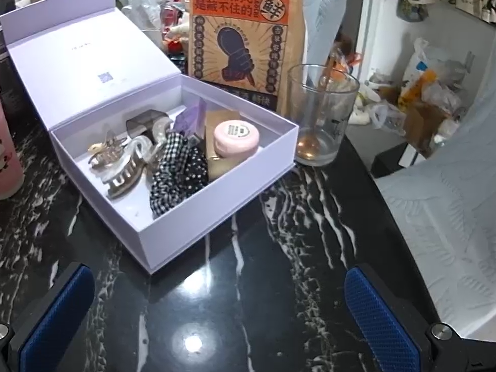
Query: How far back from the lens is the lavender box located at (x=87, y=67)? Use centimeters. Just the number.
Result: 42.1
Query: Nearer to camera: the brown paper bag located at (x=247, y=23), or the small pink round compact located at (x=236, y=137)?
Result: small pink round compact
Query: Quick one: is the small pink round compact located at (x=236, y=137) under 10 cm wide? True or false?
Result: true
